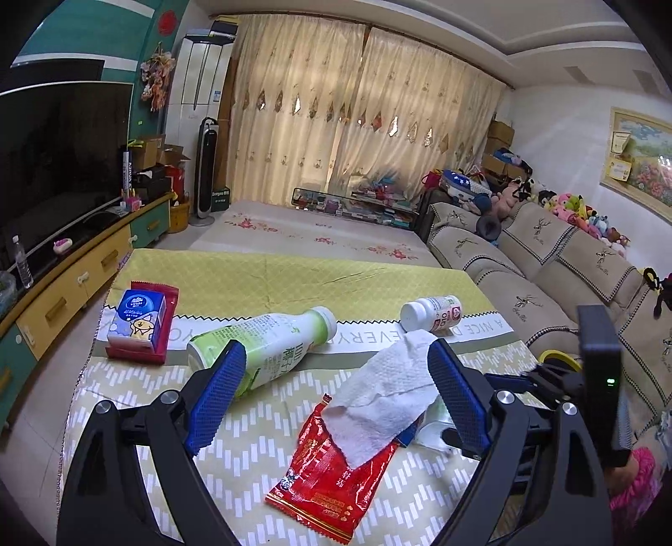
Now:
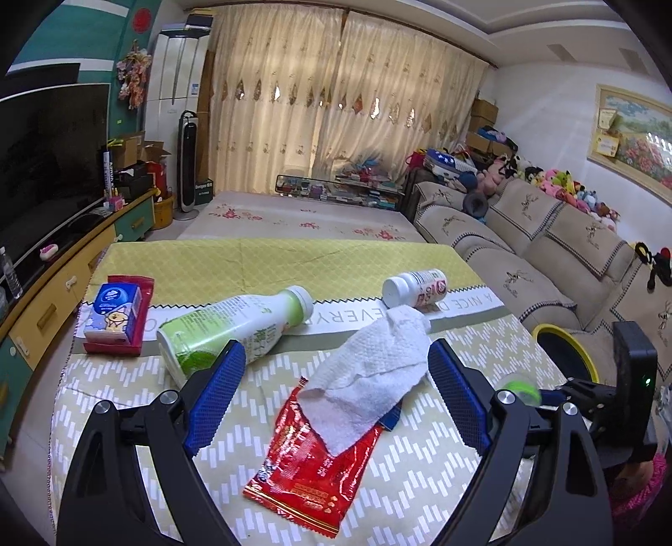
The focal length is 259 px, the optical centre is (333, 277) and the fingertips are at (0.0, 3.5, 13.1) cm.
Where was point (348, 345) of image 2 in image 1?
[369, 365]
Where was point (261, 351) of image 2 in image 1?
[287, 368]
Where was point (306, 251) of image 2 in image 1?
[329, 271]
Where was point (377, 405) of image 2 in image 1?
[395, 423]
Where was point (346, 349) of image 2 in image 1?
[367, 370]
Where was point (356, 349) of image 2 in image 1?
[377, 370]
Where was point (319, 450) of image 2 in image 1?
[339, 463]
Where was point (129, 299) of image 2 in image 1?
[155, 307]
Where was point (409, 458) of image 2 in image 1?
[420, 472]
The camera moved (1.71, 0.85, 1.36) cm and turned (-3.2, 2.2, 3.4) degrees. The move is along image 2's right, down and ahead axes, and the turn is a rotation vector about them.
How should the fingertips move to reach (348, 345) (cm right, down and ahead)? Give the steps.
Same point in image 1: (369, 365)
Lens distortion: too large to triangulate
Depth ≈ 23.4 cm
Right of the camera ≈ 1.4 cm
Down from the camera ≈ 6.3 cm
Offset = (right, down, depth) − fingertips = (1.4, 6.3, 23.4) − (0.0, 3.5, 13.1) = (1.4, 2.8, 10.3) cm
Would the fingertips close on that exact spot? no
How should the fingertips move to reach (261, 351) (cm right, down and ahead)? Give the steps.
Same point in image 1: (287, 368)
Lens distortion: too large to triangulate
Depth ≈ 21.6 cm
Right of the camera ≈ -6.4 cm
Down from the camera ≈ 6.6 cm
Offset = (right, down, depth) − fingertips = (-6.4, 6.6, 21.6) − (0.0, 3.5, 13.1) = (-6.4, 3.1, 8.5) cm
Would the fingertips close on that exact spot? no
